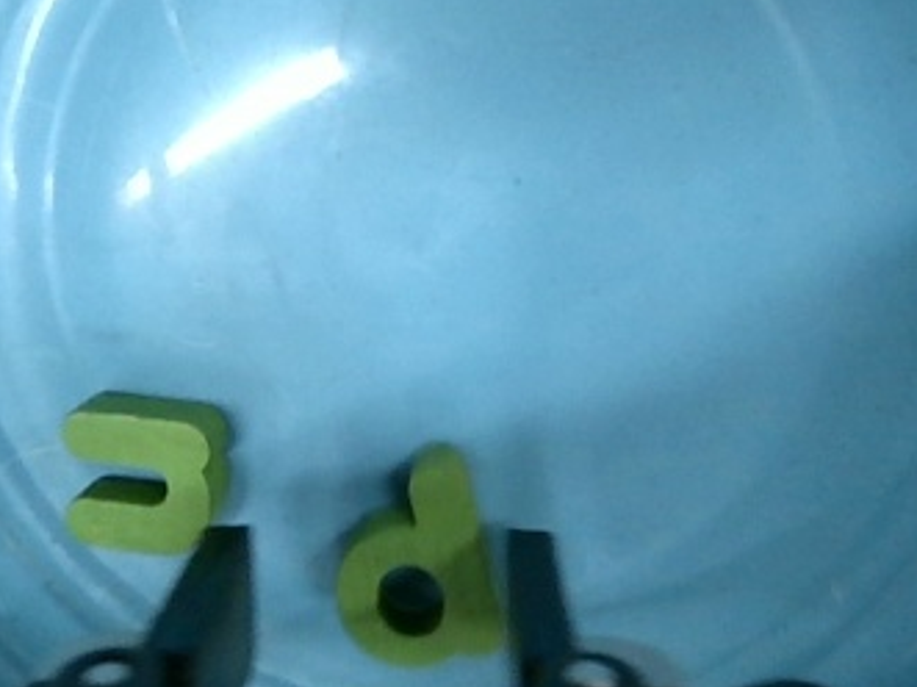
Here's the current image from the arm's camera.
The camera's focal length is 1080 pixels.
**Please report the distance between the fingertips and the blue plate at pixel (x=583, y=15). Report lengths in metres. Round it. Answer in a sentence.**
The blue plate sits 0.10 m from the gripper's fingertips.

